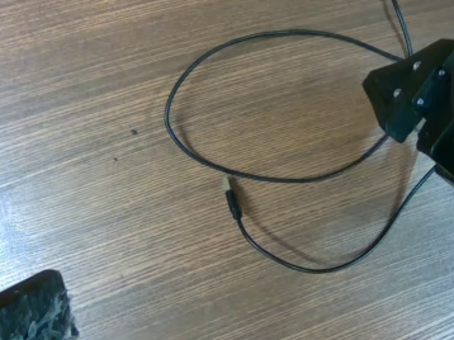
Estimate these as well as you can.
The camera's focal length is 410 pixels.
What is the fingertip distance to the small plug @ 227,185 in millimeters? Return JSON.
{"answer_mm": 243}

